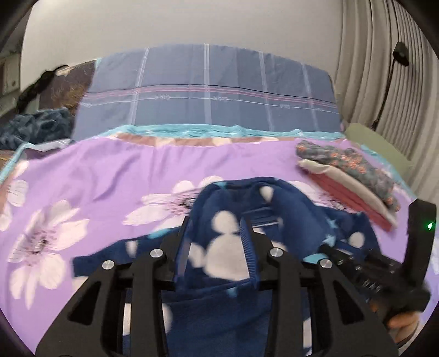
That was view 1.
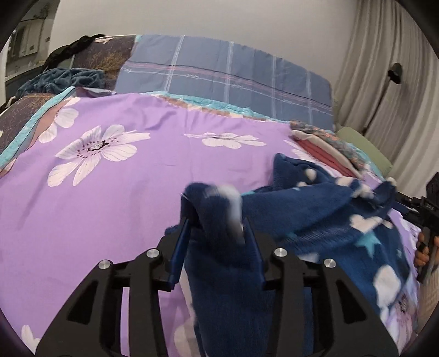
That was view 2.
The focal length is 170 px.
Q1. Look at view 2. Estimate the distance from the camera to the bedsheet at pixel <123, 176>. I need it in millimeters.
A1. 225mm

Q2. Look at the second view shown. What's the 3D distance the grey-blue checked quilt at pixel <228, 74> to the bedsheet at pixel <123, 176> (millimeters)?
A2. 853mm

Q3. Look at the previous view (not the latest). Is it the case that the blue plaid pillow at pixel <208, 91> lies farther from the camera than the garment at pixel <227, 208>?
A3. yes

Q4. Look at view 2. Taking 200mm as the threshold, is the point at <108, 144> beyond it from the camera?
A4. yes

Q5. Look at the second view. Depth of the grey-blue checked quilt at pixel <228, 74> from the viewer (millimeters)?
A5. 820mm

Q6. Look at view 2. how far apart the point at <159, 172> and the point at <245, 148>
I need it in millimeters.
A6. 199mm

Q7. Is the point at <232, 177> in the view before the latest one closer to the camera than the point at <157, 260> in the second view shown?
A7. no

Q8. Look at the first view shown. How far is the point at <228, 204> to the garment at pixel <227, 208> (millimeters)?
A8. 14mm

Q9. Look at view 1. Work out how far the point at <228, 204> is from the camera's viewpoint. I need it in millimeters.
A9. 226mm

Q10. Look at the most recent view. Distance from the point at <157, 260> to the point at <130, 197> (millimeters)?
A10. 152mm

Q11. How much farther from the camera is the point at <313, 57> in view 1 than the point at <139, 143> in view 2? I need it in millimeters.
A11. 569mm

